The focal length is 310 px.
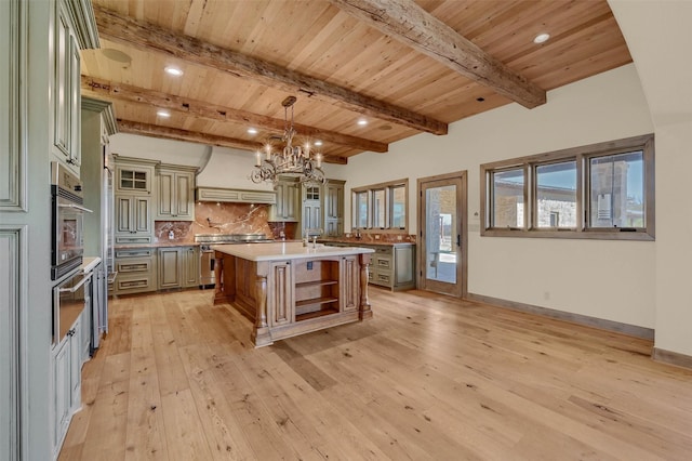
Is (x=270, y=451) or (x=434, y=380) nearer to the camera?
(x=270, y=451)

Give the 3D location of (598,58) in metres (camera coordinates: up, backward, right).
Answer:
(1.76, -3.15, 2.59)

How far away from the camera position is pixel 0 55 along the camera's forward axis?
1213mm

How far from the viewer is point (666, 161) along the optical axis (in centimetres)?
270

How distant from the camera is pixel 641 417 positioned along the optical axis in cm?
191

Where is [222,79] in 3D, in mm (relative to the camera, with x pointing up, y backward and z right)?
(1762, -3588, -1446)

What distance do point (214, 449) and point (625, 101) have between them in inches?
189

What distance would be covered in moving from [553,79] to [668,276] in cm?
240

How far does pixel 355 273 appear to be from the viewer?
3910mm

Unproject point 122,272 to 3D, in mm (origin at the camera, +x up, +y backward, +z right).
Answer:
(-674, -4977, -3617)

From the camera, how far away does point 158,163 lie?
5438 millimetres

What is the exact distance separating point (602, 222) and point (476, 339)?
2078mm

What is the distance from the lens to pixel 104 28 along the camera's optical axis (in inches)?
94.6

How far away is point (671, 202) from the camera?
8.79 feet

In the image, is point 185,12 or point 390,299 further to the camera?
point 390,299

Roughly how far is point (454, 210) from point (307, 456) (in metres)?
4.38

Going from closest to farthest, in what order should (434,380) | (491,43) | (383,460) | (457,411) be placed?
(383,460) → (457,411) → (434,380) → (491,43)

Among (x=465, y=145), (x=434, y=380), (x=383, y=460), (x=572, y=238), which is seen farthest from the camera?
(x=465, y=145)

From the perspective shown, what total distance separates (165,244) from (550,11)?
618 cm

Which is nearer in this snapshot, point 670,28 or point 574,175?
point 670,28

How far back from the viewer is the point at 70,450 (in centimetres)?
163

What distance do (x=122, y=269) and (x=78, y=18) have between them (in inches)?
166

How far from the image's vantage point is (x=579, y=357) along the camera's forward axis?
9.05ft
